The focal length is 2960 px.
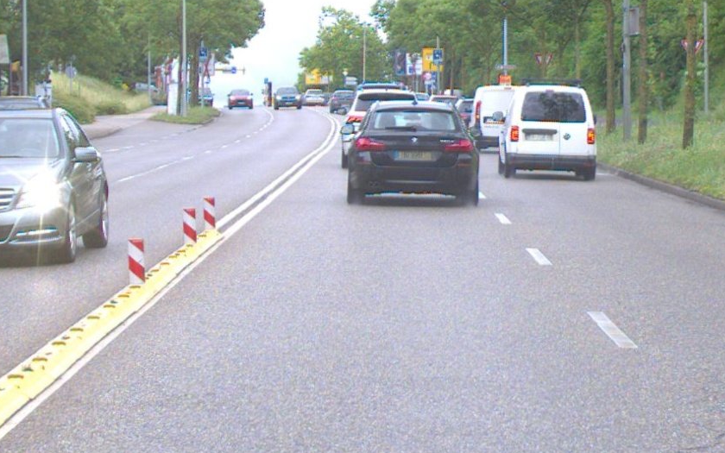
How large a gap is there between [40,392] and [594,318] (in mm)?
6599

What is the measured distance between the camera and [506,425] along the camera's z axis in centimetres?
1369

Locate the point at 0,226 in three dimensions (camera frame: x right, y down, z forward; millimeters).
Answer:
(-3294, -1, 26984)

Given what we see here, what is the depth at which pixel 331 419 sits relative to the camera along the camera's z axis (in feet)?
45.7

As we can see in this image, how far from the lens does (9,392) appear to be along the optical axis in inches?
595

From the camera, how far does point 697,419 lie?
14.1 meters

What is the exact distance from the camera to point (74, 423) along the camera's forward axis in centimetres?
1362

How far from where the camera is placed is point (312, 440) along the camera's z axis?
13.1 meters

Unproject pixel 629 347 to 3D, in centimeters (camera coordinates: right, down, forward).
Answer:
(164, 74, 1820)

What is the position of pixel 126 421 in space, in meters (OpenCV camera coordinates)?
(-1.09, 0.89, 13.66)

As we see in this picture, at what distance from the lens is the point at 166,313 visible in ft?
67.6

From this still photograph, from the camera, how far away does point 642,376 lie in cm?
1640

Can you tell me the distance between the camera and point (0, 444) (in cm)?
1266
